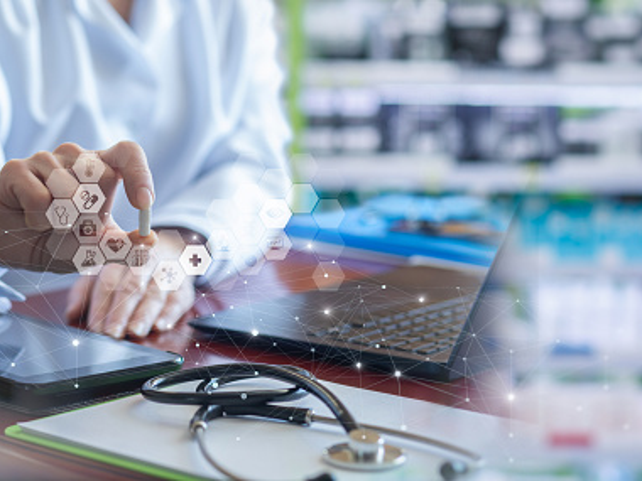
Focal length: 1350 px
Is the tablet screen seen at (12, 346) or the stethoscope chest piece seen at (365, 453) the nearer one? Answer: The stethoscope chest piece
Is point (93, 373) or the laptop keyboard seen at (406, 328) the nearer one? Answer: Point (93, 373)
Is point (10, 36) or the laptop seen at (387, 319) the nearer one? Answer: The laptop seen at (387, 319)
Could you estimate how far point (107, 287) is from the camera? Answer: About 116.4 centimeters
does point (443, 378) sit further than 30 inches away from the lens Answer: Yes
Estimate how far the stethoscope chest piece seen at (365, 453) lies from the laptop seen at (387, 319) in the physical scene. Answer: About 30.9 centimeters
